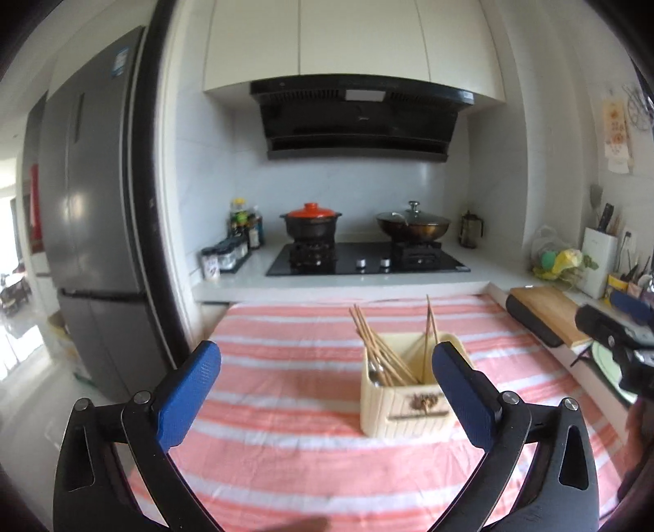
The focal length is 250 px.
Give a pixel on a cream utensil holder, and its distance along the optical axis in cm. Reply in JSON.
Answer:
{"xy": [407, 399], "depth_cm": 28.6}

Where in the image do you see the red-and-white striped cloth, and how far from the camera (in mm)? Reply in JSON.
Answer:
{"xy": [286, 392], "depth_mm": 423}

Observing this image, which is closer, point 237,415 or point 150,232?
point 237,415

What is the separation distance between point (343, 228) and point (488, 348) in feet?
3.04

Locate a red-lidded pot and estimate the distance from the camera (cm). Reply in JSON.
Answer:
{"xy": [310, 223], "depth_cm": 93.0}

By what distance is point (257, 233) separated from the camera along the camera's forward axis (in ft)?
3.84

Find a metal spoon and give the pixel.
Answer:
(373, 372)

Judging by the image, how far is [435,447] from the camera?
28.8cm

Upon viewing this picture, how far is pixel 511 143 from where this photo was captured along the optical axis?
0.74 m

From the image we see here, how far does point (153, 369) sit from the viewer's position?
2.698ft

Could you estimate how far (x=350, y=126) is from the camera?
3.153ft

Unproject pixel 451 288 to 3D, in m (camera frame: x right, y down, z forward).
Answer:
(0.411, 0.058, 0.747)

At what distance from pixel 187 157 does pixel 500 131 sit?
50.24 inches

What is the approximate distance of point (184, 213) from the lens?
2.357 ft

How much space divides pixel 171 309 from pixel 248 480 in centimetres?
63.3

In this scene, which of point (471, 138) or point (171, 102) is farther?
point (471, 138)

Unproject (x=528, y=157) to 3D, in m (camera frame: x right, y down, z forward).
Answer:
(0.789, -0.438, 0.663)

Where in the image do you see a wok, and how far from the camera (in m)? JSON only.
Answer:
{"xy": [413, 225], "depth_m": 0.861}

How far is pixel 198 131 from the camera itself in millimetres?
737

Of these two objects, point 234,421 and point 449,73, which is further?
point 449,73

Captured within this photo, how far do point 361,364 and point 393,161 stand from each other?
102.7 cm

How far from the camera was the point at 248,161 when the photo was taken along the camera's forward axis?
1.15 m

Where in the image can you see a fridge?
(93, 229)
